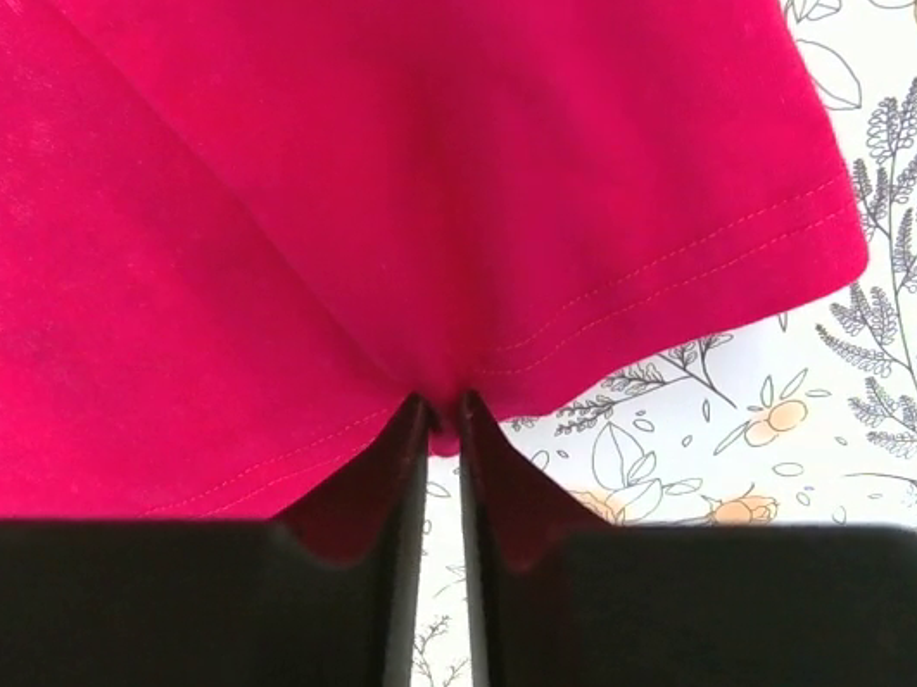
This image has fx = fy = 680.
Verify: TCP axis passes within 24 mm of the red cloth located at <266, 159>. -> no
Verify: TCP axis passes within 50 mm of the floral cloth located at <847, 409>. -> no
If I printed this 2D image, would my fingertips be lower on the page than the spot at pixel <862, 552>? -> no
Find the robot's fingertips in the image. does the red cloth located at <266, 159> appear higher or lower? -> higher
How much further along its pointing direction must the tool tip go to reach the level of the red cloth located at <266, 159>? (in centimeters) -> 1.7
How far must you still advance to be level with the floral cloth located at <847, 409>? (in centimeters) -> 1.0
